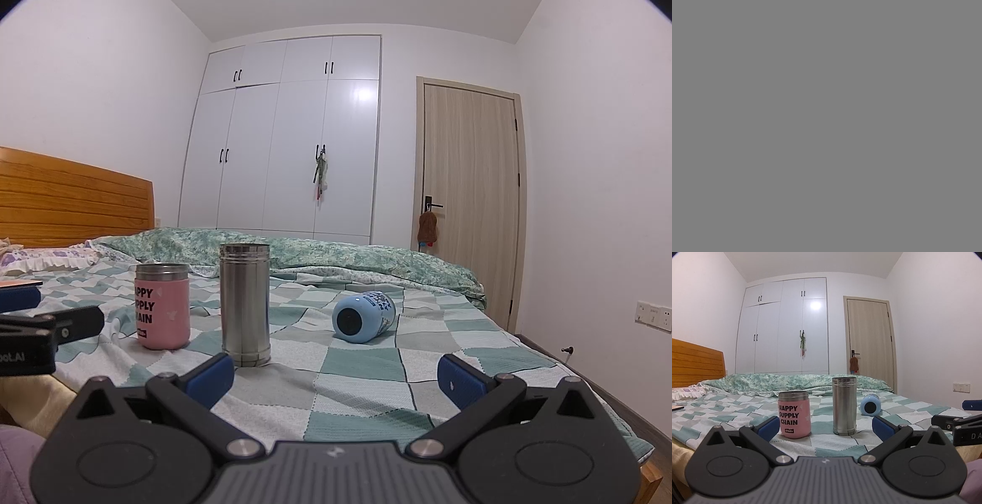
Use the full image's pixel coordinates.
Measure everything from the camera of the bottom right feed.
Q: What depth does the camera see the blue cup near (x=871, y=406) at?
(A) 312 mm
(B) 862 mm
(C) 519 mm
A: (C) 519 mm
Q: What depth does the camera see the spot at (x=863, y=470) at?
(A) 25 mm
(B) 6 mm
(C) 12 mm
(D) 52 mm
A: (D) 52 mm
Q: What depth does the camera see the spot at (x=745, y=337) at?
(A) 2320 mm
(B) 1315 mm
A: (A) 2320 mm
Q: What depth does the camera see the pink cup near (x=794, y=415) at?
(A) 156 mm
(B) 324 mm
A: (B) 324 mm
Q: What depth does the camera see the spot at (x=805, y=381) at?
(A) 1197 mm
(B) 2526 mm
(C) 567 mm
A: (A) 1197 mm
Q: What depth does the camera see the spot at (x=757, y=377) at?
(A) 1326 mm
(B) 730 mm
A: (A) 1326 mm
